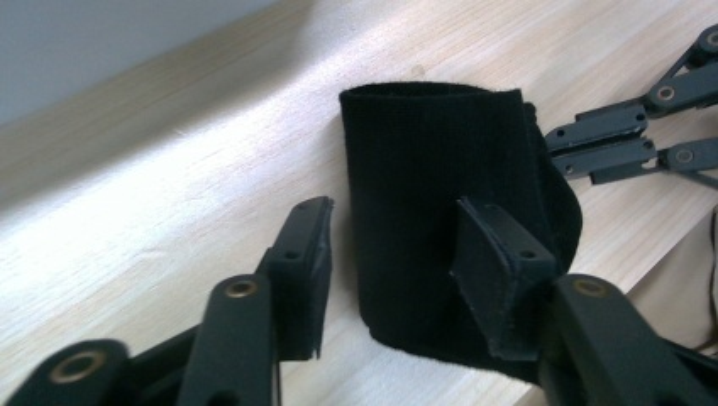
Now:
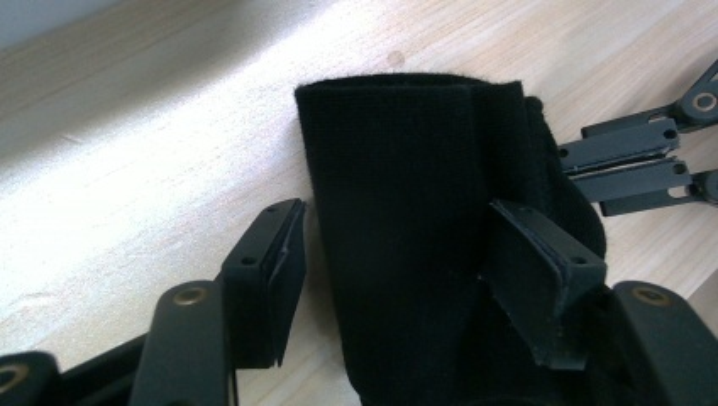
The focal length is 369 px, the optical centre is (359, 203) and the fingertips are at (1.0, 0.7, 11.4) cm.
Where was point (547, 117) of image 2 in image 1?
[539, 117]
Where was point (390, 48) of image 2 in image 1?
[413, 62]
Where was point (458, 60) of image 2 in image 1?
[467, 72]
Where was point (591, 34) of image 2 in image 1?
[573, 51]
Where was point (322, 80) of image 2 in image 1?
[361, 88]
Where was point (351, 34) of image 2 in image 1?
[383, 52]
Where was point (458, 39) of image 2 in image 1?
[466, 55]
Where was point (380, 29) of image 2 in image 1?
[405, 48]
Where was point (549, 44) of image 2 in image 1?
[539, 59]
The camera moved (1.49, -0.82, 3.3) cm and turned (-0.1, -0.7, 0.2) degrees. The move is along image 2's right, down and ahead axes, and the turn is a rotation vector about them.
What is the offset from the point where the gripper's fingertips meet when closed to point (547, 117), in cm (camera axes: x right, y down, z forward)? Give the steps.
In image 1: (539, 117)
Lens distortion: small
Without the rotation = (539, 117) rotated by (0.1, 0.7, -0.2) degrees = (544, 115)
Shift in x = 544 − 547 = -3 px, too small to triangulate
Depth ≈ 14.3 cm
Right of the camera = (x − centre x) × depth ÷ focal length = (547 − 359) × 14.3 ÷ 369 = 7.3 cm
Down from the camera = (y − centre y) × depth ÷ focal length = (117 − 203) × 14.3 ÷ 369 = -3.3 cm
From the fingertips = (right, down, depth) − fingertips = (7.3, -3.3, 14.3) − (1.0, 0.7, 11.4) = (6.3, -4.0, 2.9) cm
Between the fingers? no
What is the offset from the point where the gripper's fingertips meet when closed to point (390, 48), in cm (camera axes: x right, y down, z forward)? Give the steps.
In image 1: (413, 62)
Lens distortion: small
Without the rotation = (413, 62) rotated by (0.1, 0.7, -0.2) degrees = (417, 61)
Shift in x = 417 − 390 = 27 px
Pixels from centre = 417 − 359 = 58 px
Depth = (focal length × move right − pixels from centre × move ahead) ÷ shift = (369 × 1.49 − 58 × 3.3) ÷ 27 = (549.81 − 191.4) ÷ 27 = 358.41 ÷ 27 = 13.3 cm
Right of the camera = (x − centre x) × depth ÷ focal length = (390 − 359) × 13.3 ÷ 369 = 1.1 cm
Down from the camera = (y − centre y) × depth ÷ focal length = (48 − 203) × 13.3 ÷ 369 = -5.6 cm
From the fingertips = (right, down, depth) − fingertips = (1.1, -5.6, 13.3) − (1.0, 0.7, 11.4) = (0.1, -6.3, 1.9) cm
Between the fingers? no
